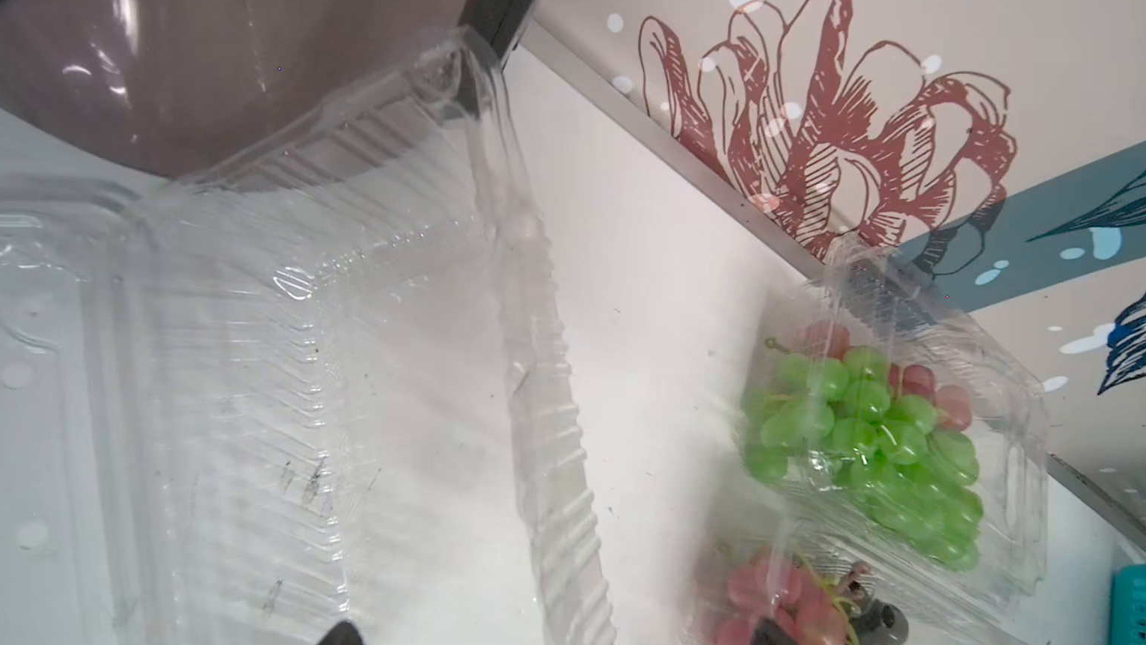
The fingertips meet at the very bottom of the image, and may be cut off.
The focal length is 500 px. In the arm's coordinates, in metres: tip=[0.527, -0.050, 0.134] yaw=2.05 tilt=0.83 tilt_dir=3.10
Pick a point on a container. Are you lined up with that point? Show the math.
Container: pixel (207, 421)
Where the gripper would land if lowered straight down: (409, 560)
Gap right in the picture ≈ -0.070 m
Gap up in the picture ≈ 0.047 m
Picture right, in the arm's axes = (cos(yaw), sin(yaw)) = (cos(2.05), sin(2.05)) = (-0.461, 0.887)
Picture up, in the arm's axes = (-sin(yaw), cos(yaw)) = (-0.887, -0.461)
Move = gap right * picture right + gap up * picture up = -0.070 * (-0.461, 0.887) + 0.047 * (-0.887, -0.461) = (-0.009, -0.084) m
Goal = tip + move = (0.527, -0.050) + (-0.009, -0.084) = (0.518, -0.134) m
Distance to move = sqrt((-0.009)^2 + (-0.084)^2) = 0.084 m
Lined up (within 0.02 m)? 0.084 >= 0.02, so no
